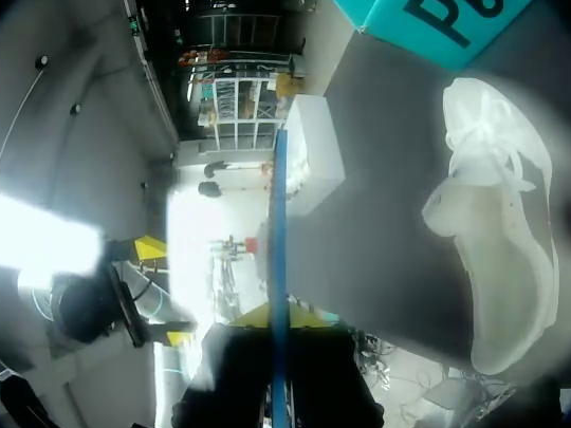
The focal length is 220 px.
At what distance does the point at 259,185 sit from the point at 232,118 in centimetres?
181.7

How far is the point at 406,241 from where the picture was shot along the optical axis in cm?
34.4

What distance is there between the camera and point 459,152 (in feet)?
0.472

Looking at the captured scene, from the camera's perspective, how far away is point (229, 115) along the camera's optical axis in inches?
152.65

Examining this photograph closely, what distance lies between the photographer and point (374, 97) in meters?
0.392

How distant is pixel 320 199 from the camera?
71.5 cm

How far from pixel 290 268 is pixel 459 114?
1198 mm

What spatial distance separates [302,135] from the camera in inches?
22.78

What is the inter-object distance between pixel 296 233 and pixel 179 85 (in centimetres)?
519.6

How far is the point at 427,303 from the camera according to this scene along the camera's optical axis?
28.1 cm

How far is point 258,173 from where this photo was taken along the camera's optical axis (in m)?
5.349

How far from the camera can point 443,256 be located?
0.846 ft

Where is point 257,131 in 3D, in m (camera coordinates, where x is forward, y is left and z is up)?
(4.795, 0.627, 1.869)

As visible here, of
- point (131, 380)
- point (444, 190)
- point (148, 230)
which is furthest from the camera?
point (148, 230)

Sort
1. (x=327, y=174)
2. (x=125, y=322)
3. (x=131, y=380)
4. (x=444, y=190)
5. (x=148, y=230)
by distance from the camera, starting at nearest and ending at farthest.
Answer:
1. (x=444, y=190)
2. (x=125, y=322)
3. (x=327, y=174)
4. (x=131, y=380)
5. (x=148, y=230)

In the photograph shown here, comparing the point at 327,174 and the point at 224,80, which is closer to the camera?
the point at 327,174

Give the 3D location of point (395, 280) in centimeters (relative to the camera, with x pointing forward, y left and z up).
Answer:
(37.0, -20.8, -12.3)

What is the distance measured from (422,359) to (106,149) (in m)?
4.473

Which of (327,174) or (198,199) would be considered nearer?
(327,174)

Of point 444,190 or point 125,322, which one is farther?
point 125,322

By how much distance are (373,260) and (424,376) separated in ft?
4.218

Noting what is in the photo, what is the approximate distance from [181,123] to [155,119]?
4.525 feet

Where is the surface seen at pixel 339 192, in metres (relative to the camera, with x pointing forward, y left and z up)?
(0.601, -0.149, 0.059)
